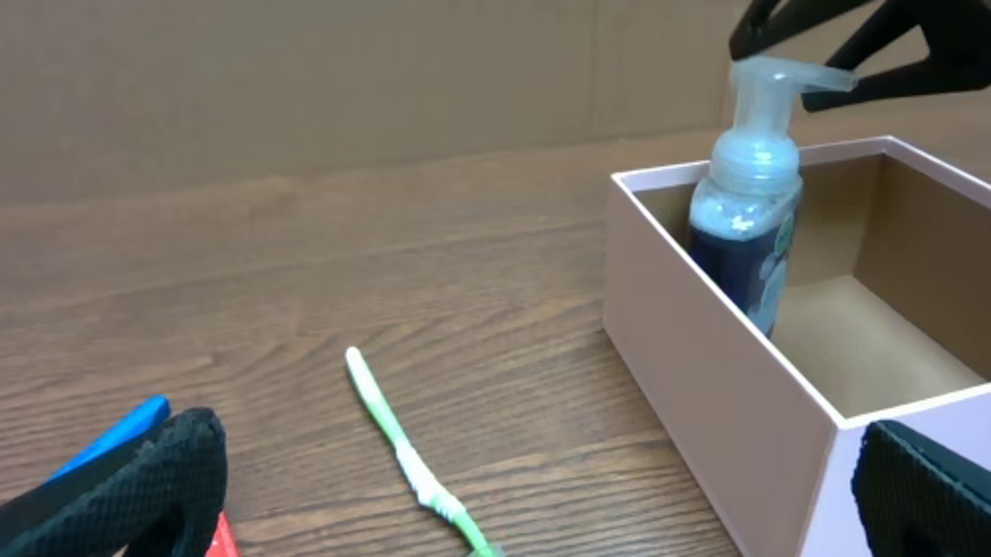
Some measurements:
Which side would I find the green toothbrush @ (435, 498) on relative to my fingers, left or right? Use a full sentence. The side of the gripper that the green toothbrush @ (435, 498) is on is the left.
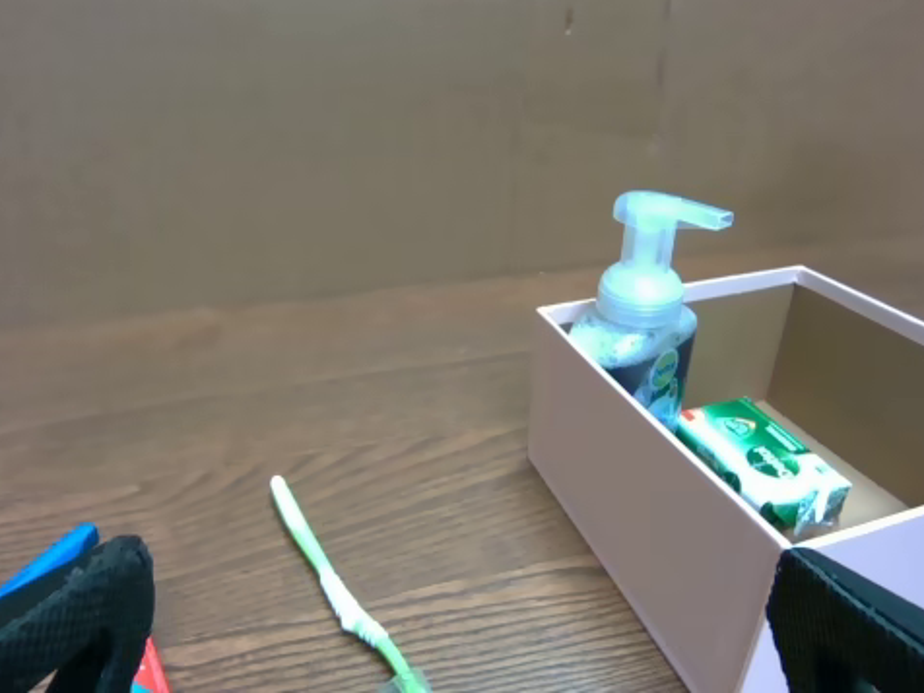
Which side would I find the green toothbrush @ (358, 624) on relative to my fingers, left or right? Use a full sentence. The side of the gripper that the green toothbrush @ (358, 624) is on is the left.
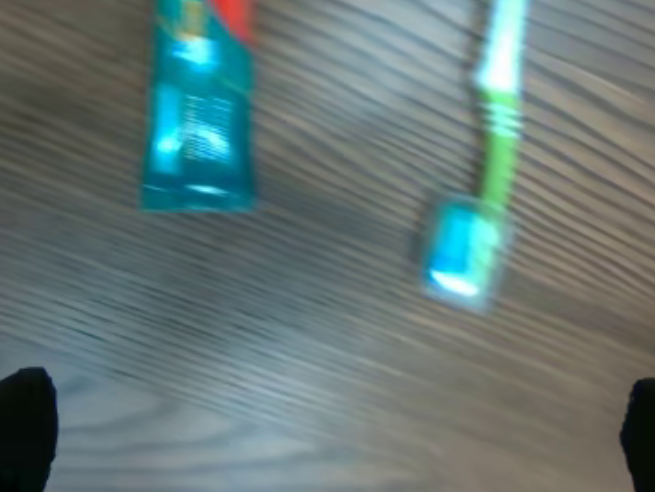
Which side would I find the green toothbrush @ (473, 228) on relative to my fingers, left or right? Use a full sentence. The side of the gripper that the green toothbrush @ (473, 228) is on is the right.
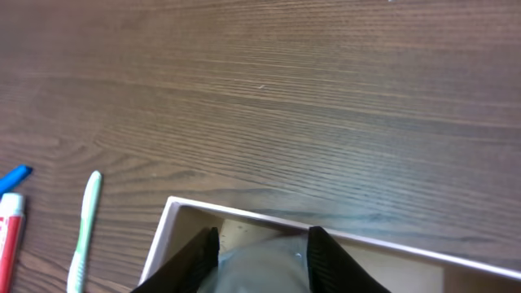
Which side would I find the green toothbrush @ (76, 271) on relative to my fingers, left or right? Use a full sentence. The side of the gripper that the green toothbrush @ (76, 271) is on is the left.
